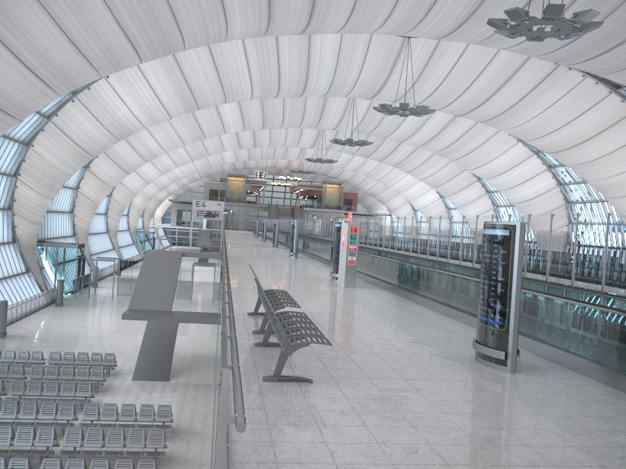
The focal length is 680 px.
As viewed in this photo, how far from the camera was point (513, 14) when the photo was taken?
22974 mm

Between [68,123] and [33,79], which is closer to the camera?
[33,79]

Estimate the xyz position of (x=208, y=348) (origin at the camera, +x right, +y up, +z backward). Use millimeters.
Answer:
(-5379, -5874, -34883)

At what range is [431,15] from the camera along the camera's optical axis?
31888mm

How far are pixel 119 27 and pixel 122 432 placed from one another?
17285mm

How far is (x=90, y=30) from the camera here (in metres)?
27.7

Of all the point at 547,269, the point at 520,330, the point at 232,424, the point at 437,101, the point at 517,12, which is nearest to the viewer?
the point at 232,424

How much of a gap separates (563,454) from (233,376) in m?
3.19

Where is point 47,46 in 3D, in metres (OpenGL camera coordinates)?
(-10.68, 7.60, -27.49)

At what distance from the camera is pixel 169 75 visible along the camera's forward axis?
44169 millimetres

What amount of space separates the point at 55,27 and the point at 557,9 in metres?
18.8

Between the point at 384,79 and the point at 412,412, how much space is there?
144 ft

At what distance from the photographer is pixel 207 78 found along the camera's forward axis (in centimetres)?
4552

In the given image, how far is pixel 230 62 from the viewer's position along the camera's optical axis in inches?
1755

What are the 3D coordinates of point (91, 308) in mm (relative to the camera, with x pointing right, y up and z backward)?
(-15184, -5089, -46904)

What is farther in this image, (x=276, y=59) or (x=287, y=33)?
(x=276, y=59)

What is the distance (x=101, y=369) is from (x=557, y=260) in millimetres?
18563

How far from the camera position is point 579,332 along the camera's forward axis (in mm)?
8878

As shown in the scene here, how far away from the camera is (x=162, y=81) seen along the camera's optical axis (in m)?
44.5

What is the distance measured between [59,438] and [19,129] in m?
26.9

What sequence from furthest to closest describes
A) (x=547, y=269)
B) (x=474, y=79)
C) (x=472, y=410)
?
(x=474, y=79)
(x=547, y=269)
(x=472, y=410)

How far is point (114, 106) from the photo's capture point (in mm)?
44899

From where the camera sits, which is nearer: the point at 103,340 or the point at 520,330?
the point at 520,330
